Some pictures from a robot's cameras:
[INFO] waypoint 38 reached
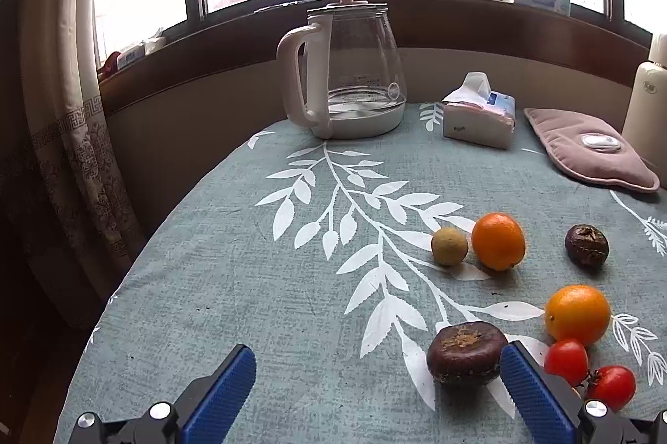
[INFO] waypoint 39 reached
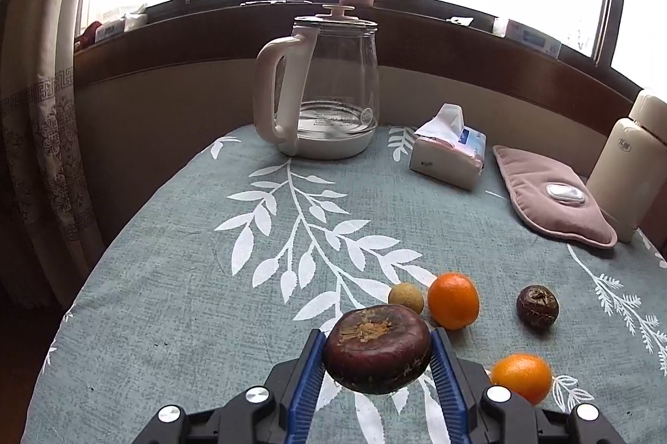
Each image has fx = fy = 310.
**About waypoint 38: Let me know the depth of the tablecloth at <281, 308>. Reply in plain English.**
Estimated at 0.184 metres.

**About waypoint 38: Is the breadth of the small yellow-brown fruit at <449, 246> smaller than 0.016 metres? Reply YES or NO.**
NO.

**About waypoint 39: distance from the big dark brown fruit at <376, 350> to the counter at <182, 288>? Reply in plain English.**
Best guess: 0.175 metres.

